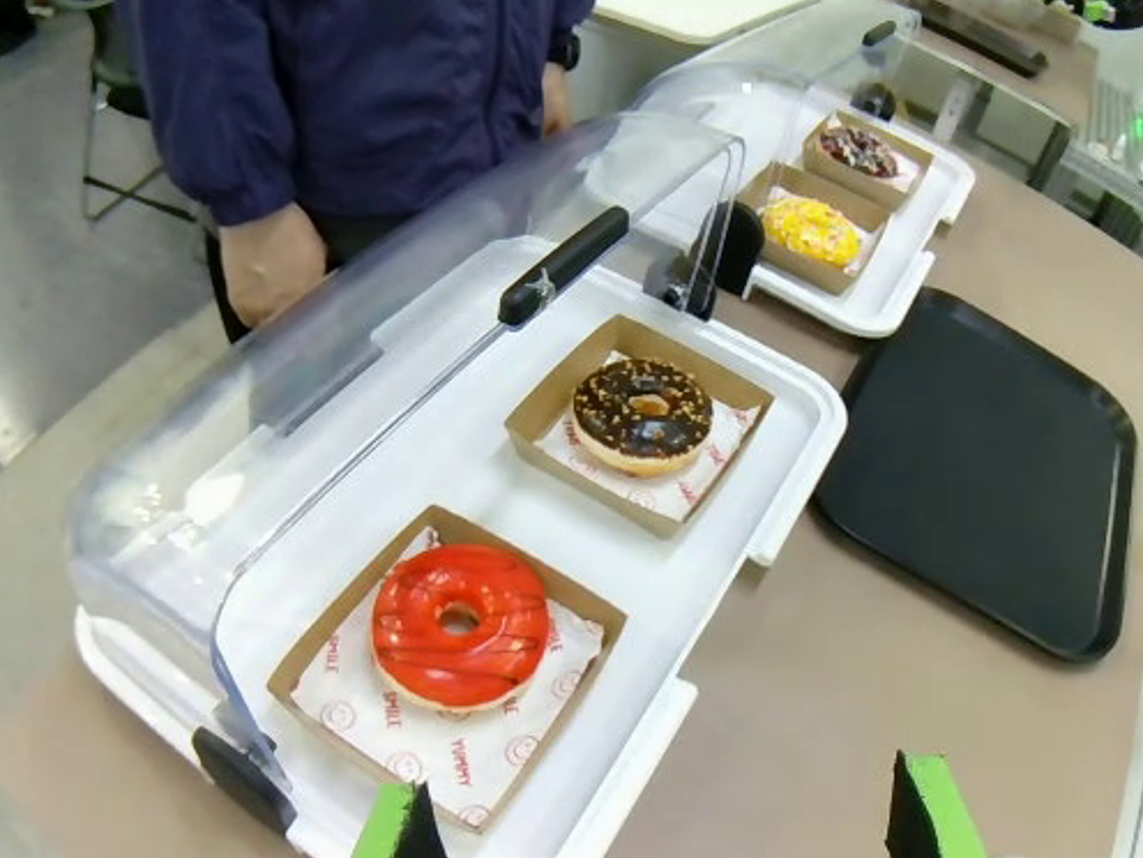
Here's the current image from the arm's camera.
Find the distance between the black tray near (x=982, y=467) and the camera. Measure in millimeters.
About 618 millimeters from the camera.
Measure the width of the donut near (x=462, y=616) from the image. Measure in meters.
I'd put it at 0.091 meters.
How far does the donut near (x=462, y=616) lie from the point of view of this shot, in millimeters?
The depth is 432 millimeters.
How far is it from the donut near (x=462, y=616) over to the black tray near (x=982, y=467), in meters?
Estimated: 0.426 meters.
